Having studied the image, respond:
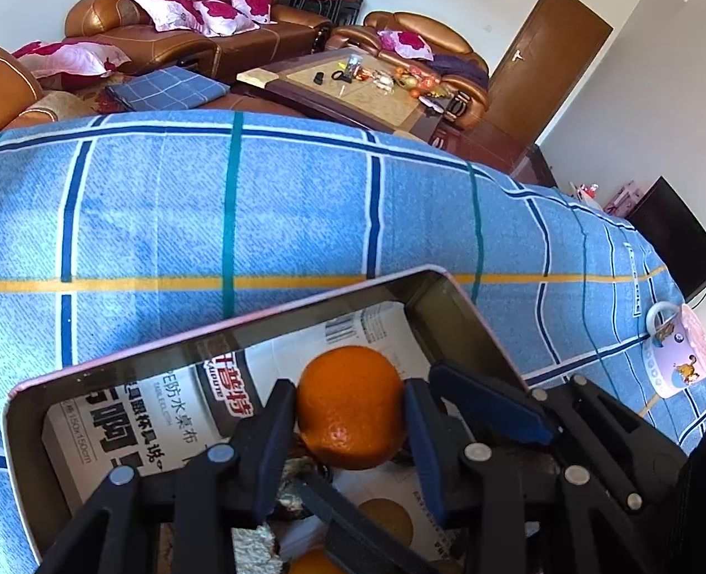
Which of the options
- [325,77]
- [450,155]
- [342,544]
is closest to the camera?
[342,544]

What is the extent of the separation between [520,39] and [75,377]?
14.101 ft

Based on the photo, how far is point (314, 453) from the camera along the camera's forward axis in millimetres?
107

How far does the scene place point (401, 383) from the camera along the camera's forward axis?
0.389 ft

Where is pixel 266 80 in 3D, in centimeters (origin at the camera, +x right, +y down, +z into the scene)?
(-32.4, -79.1, 109.7)

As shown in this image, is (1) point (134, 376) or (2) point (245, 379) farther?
(2) point (245, 379)

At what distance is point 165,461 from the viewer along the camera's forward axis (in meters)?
0.106

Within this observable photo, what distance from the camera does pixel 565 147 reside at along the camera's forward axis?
291.5 centimetres

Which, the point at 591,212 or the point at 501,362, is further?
the point at 591,212

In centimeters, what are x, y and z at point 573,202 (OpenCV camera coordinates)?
(23.2, -9.1, 29.7)

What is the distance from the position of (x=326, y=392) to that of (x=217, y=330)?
1.66 inches

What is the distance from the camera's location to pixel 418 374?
0.176m

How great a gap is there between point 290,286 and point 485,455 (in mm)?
118

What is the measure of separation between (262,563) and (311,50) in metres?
3.182

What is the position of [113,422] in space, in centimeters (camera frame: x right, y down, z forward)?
(-9.4, 5.2, 10.1)

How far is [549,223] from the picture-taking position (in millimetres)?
256

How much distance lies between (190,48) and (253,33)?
701 millimetres

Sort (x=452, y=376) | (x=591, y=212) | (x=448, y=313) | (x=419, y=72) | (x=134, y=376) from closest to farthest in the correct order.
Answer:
1. (x=134, y=376)
2. (x=452, y=376)
3. (x=448, y=313)
4. (x=591, y=212)
5. (x=419, y=72)

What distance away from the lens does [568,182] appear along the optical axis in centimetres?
270.2

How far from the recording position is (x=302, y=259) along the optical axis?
0.545 feet

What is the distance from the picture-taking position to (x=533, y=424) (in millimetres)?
110

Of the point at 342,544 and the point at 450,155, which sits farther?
the point at 450,155

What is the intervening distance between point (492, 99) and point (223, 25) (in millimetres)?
3072
